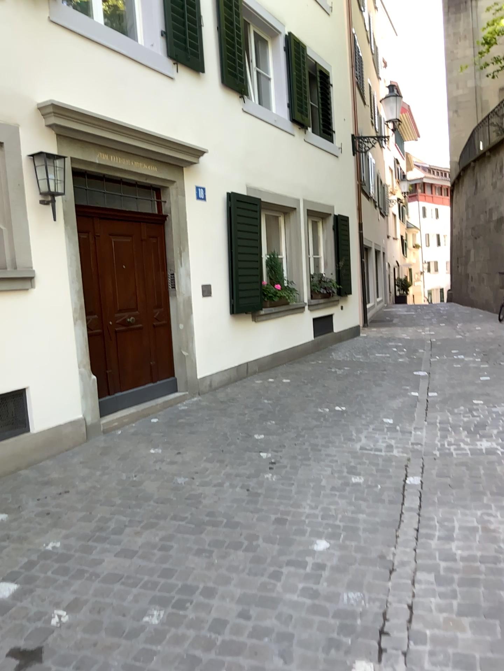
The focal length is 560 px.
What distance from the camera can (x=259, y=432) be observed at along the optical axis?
4930 mm

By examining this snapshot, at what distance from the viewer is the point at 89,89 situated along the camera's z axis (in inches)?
186

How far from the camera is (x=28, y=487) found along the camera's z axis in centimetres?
386

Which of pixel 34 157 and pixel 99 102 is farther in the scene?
pixel 99 102

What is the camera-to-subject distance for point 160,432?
4977 millimetres

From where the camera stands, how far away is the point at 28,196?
14.3 feet

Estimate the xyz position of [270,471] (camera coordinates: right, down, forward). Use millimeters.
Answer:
(125, 998, 4031)

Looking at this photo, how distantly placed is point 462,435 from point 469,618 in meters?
2.50

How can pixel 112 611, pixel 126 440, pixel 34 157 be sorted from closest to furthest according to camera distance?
pixel 112 611 → pixel 34 157 → pixel 126 440

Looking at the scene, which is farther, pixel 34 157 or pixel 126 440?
pixel 126 440

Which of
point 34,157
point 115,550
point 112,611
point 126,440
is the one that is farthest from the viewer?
point 126,440

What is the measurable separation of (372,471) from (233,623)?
1.89 metres

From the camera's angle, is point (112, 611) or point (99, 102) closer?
point (112, 611)

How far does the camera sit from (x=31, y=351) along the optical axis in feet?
14.4

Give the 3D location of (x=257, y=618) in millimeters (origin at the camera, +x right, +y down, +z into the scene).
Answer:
(18, 1213, 2377)

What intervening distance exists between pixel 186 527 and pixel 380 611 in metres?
1.24

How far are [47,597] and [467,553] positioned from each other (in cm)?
204

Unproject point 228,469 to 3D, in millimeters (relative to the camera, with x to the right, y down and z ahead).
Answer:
(-181, 995, 4098)

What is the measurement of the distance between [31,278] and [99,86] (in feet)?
5.94

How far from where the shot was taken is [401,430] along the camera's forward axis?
489 cm

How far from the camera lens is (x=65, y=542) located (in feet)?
10.0

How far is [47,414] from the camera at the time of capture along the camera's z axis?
14.8ft

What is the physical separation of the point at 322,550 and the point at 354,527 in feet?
1.08
